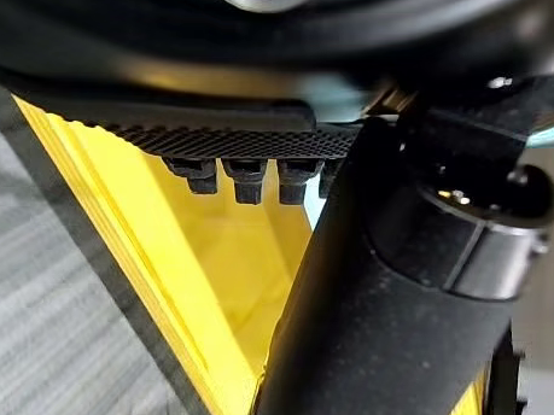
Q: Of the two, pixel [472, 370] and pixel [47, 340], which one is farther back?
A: Pixel [47, 340]
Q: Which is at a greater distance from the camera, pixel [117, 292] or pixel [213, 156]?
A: Pixel [117, 292]
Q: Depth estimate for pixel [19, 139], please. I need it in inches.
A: 21.7 in
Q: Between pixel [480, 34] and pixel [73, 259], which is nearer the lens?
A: Pixel [480, 34]
